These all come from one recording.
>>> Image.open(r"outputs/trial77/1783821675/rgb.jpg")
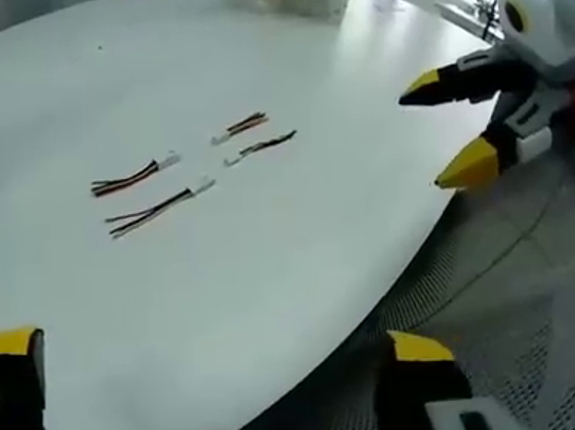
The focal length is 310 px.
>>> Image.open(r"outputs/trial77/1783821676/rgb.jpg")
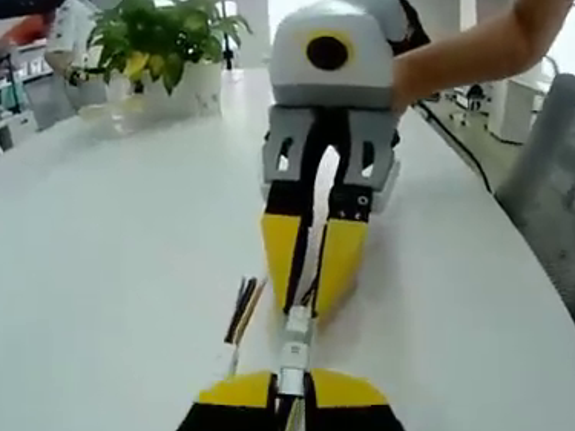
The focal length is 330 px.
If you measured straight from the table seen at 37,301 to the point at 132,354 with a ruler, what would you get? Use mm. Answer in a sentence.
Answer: I'd say 119 mm.
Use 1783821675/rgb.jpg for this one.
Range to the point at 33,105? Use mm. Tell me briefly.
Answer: Looks like 312 mm.
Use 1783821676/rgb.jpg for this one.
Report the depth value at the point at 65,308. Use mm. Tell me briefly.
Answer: About 194 mm.
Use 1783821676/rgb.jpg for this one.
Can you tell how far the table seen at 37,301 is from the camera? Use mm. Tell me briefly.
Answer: Estimated at 200 mm.
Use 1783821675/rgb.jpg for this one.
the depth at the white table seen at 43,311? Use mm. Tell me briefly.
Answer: 163 mm from the camera.
